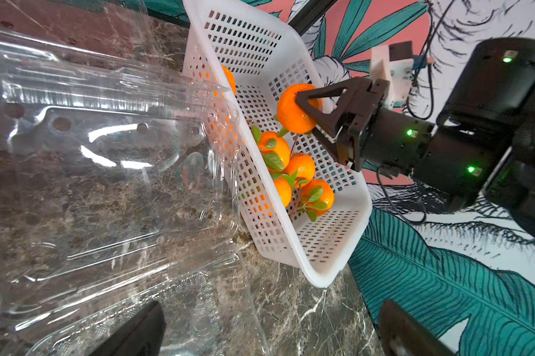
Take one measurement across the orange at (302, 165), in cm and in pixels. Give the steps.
Actual span ≈ 4.5 cm
Endpoints: (295, 179), (308, 155)
Apparent span = √((308 − 295)² + (179 − 155)²) = 27 px
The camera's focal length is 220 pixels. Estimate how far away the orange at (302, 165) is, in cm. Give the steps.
Depth = focal length × actual span / apparent span = 220 × 4.5 / 27 = 36.7 cm
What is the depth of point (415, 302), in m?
0.501
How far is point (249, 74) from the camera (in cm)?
41.9
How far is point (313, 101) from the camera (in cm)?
26.4
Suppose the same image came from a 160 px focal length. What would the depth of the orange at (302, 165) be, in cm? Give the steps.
Depth = focal length × actual span / apparent span = 160 × 4.5 / 27 = 26.7 cm
